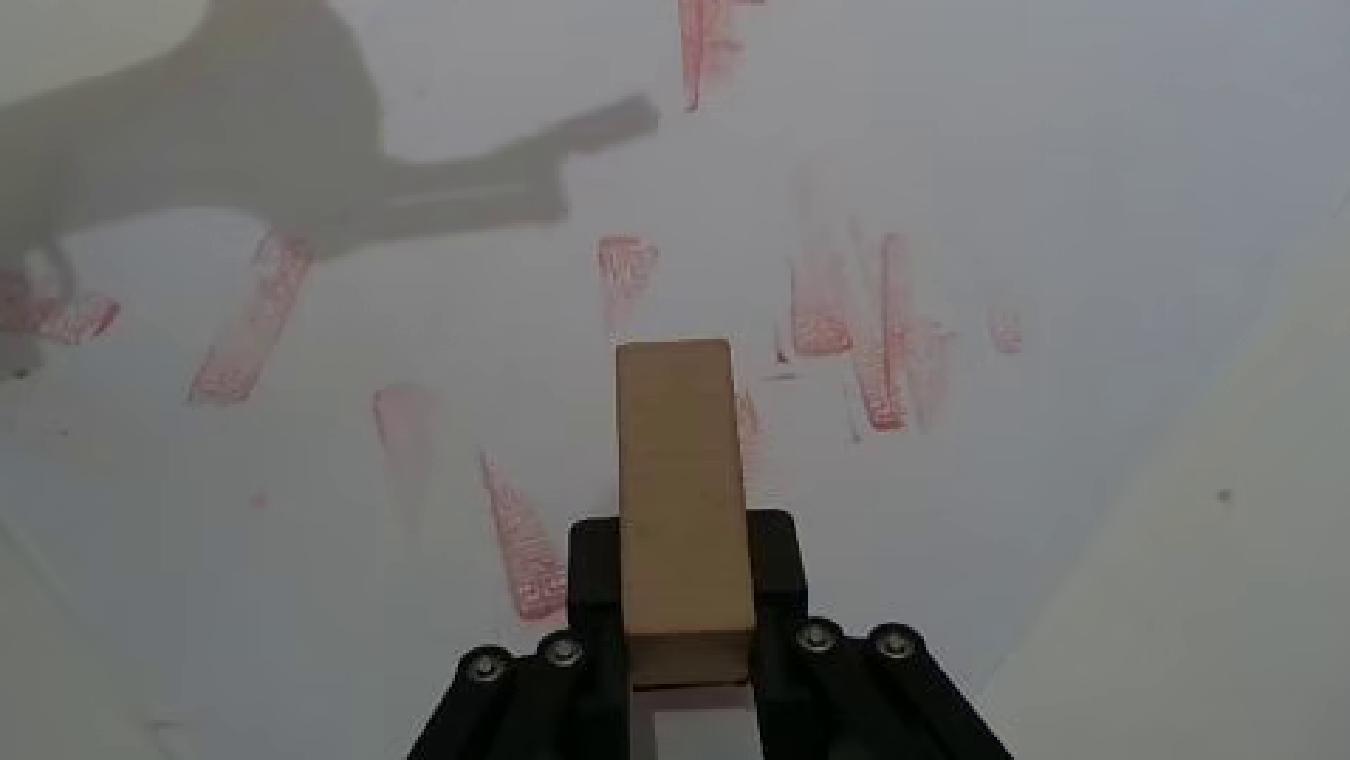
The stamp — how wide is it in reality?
18mm.
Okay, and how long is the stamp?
50mm.
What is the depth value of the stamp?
161mm.
